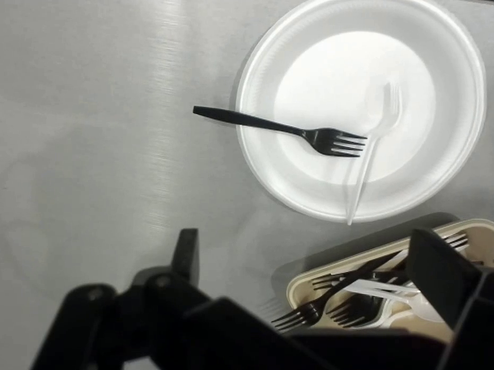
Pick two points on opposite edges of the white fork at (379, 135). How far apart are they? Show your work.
Real size ~ 14.7 cm
Edges: (347, 224), (398, 85)
Apparent size = sqrt((398 - 347)**2 + (224 - 85)**2) = 148 px
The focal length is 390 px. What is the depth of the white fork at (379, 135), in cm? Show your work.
Distance from the camera = focal length * real size / apparent size = 390 * 14.7 / 148 = 38.7 cm
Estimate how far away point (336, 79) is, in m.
0.386
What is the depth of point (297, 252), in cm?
47.1
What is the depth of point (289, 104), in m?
0.402
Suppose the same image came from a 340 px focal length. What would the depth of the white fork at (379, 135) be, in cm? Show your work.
Distance from the camera = focal length * real size / apparent size = 340 * 14.7 / 148 = 33.8 cm
